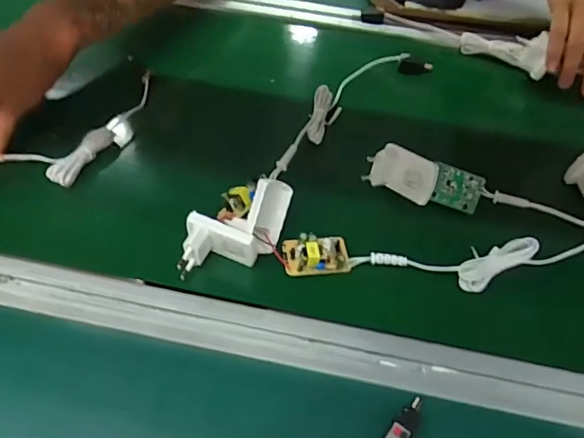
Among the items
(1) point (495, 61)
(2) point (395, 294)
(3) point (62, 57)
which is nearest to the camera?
(3) point (62, 57)

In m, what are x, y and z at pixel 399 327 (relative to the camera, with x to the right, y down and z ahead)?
(0.143, 0.145, 0.664)

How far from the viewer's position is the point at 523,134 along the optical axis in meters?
0.61

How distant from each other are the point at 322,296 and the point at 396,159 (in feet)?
0.95

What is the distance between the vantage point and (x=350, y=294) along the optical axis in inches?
27.09

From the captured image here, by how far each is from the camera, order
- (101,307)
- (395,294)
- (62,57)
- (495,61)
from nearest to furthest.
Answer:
(101,307), (62,57), (495,61), (395,294)

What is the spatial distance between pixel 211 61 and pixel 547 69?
43.3cm

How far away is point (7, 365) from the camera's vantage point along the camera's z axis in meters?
0.38

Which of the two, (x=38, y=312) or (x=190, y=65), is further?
(x=190, y=65)

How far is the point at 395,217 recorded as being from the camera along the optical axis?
528 mm

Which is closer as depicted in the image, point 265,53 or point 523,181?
point 523,181

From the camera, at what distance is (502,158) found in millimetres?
636

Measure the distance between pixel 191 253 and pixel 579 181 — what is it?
0.38m

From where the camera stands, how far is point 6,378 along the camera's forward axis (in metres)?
0.37

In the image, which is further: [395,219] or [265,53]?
[265,53]

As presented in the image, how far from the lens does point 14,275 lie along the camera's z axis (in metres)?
0.41

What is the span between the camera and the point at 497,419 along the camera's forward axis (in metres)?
0.36

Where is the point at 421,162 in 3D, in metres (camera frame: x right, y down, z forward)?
(0.117, -0.051, 0.452)

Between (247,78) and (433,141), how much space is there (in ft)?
0.93

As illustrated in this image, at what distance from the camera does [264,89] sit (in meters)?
0.74

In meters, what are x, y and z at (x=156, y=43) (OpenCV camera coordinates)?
(-0.183, -0.237, 0.672)

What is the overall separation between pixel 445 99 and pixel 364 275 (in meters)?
0.26

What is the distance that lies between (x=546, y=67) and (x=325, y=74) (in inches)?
11.25
